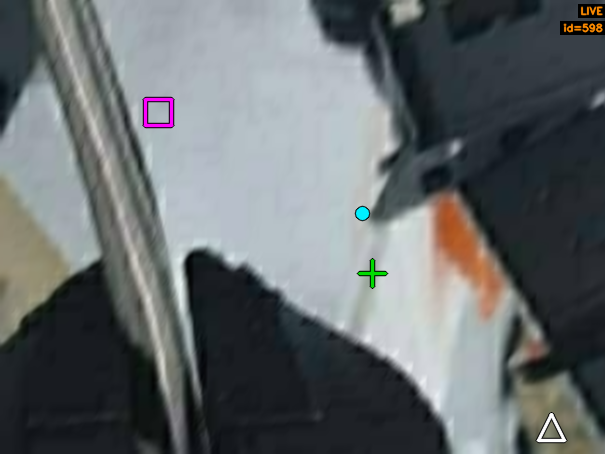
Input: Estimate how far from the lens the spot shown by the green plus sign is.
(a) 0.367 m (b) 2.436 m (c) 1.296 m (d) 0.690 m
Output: (d)
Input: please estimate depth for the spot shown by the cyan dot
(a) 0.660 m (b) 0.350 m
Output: (a)
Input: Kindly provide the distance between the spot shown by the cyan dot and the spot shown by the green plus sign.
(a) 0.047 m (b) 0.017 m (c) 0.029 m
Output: (a)
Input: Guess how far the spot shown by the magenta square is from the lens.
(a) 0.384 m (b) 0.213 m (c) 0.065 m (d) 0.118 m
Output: (a)
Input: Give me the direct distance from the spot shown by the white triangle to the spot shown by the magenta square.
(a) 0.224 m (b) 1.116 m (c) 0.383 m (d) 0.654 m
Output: (b)
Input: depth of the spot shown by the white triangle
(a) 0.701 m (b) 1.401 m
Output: (b)
